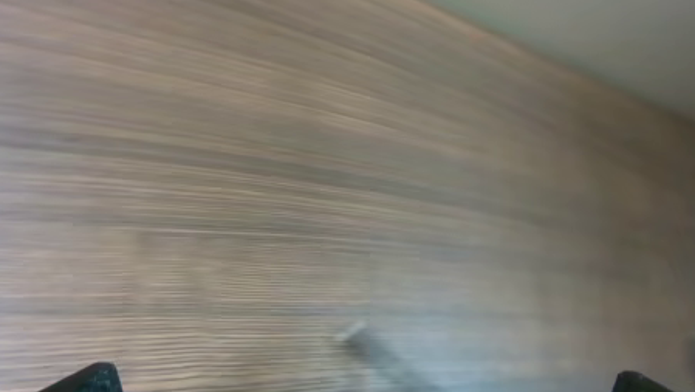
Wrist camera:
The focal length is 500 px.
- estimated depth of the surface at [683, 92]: 0.753m.
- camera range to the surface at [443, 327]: 0.405m.
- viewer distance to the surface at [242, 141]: 0.367m.
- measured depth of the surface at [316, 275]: 0.360m.
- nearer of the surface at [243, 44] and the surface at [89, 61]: The surface at [89, 61].
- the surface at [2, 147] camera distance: 0.286m.
